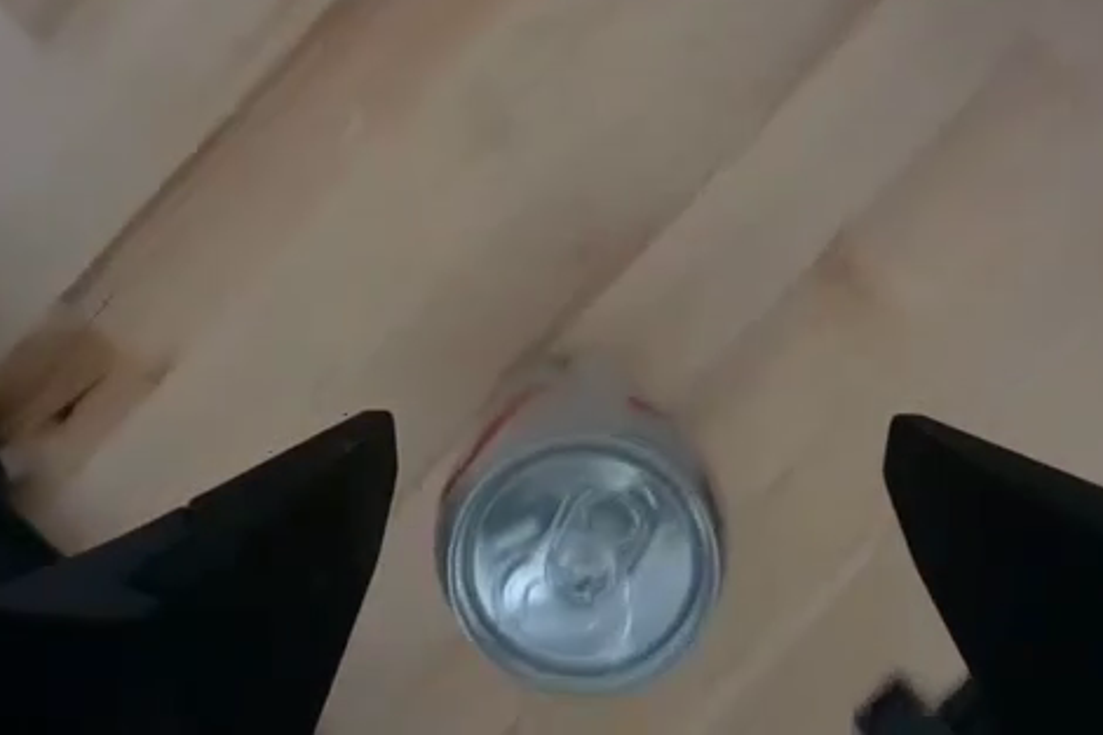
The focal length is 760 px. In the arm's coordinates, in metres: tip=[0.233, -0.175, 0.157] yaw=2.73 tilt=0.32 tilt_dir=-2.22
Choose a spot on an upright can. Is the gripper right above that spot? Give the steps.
Upright can: pixel (578, 555)
Where the gripper would land: (606, 398)
Offset right in the picture ≈ -0.007 m
Offset up in the picture ≈ -0.032 m
Picture right, in the arm's axes = (cos(yaw), sin(yaw)) = (cos(2.73), sin(2.73)) = (-0.916, 0.400)
Picture up, in the arm's axes = (-sin(yaw), cos(yaw)) = (-0.400, -0.916)
Move = offset right × picture right + offset up × picture up = -0.007 × (-0.916, 0.400) + (-0.032) × (-0.400, -0.916) = (0.019, 0.027) m
Goal = tip + move = (0.233, -0.175) + (0.019, 0.027) = (0.252, -0.148) m
Length of the move = √(0.019² + 0.027²) = 0.033 m
Lined up (within 0.02 m)? 0.033 ≥ 0.02, so no
